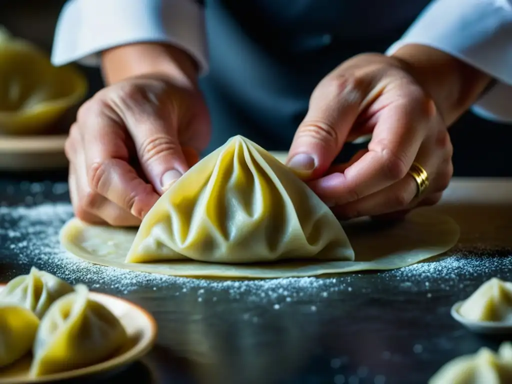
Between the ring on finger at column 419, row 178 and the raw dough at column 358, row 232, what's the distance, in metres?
0.047 meters
